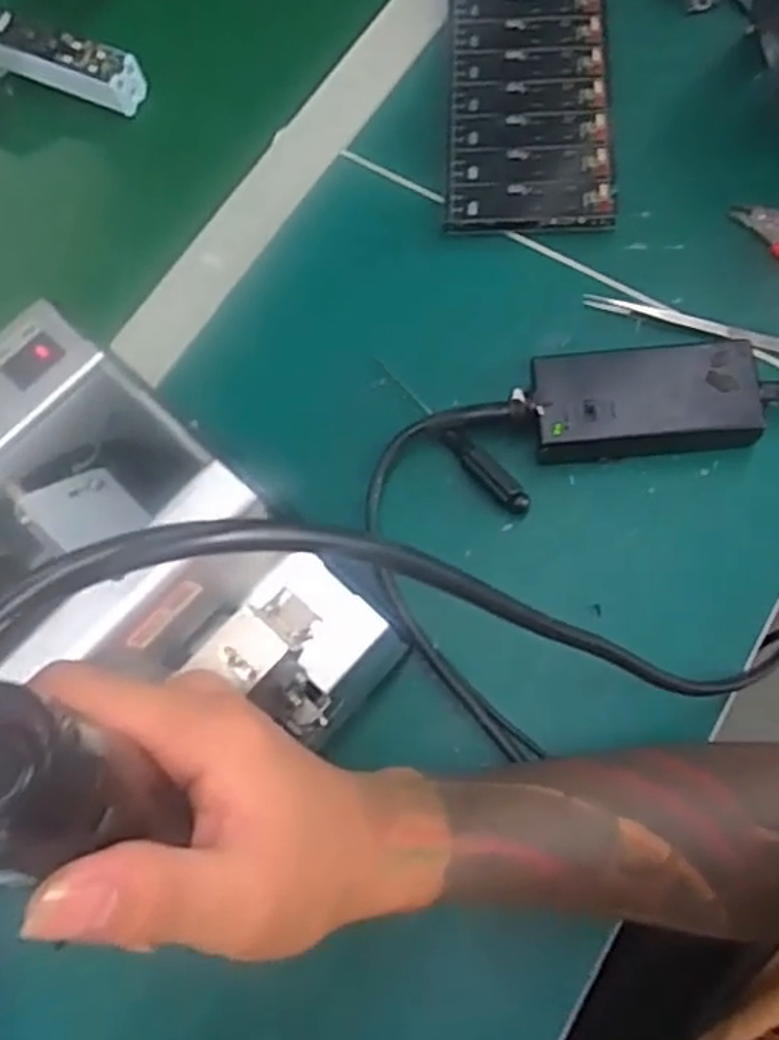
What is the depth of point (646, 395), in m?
0.43
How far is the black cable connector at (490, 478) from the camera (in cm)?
45.1
